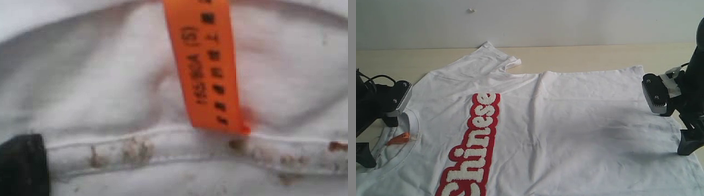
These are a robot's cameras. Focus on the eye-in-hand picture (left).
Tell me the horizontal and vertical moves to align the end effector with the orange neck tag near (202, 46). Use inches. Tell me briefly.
Slide 0.2 inches to the left and 1.5 inches up.

